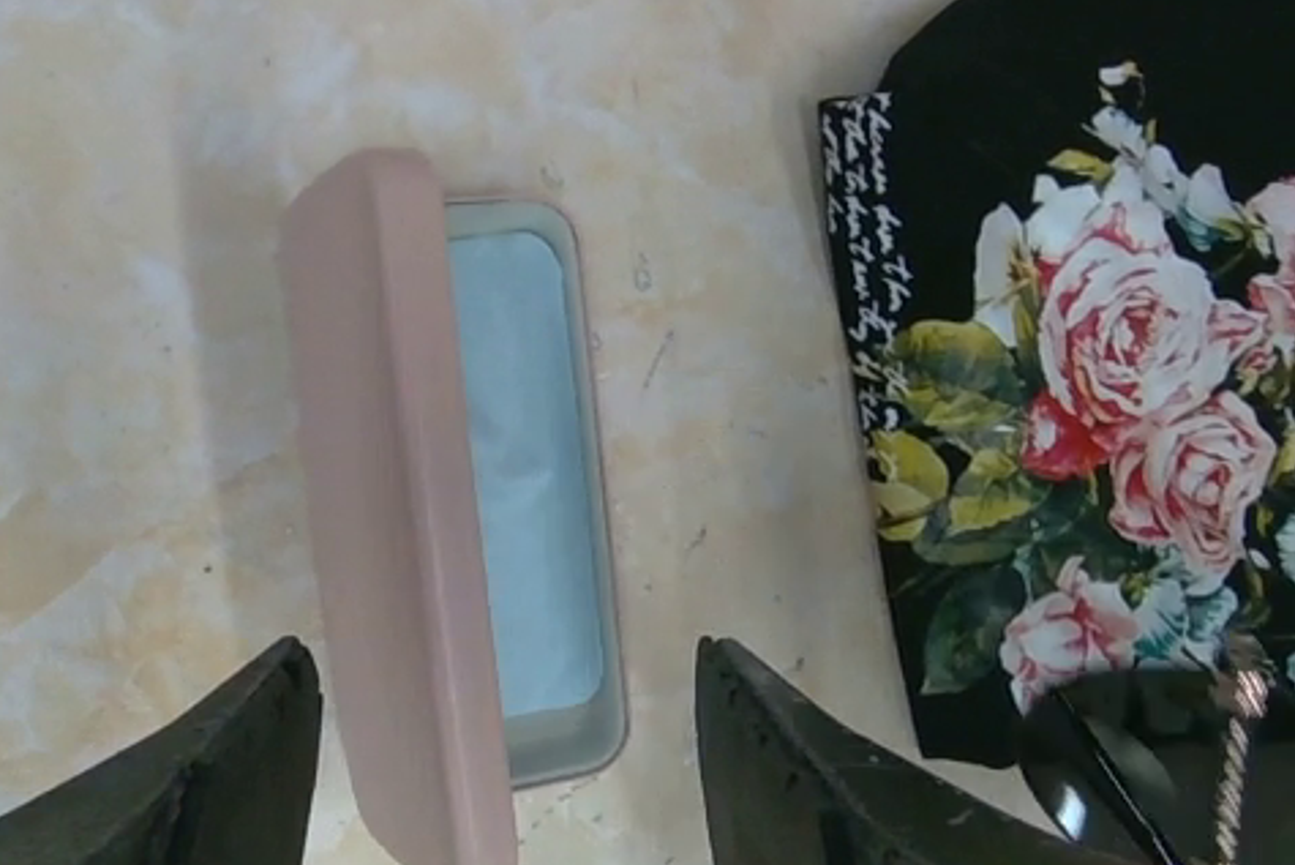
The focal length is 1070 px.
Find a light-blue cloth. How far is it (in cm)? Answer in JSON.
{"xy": [508, 285], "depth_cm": 30.0}
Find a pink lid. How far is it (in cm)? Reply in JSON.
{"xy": [363, 236], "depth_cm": 21.7}
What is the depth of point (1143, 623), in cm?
34.7
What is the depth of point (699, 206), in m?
0.32
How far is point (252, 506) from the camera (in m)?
0.29
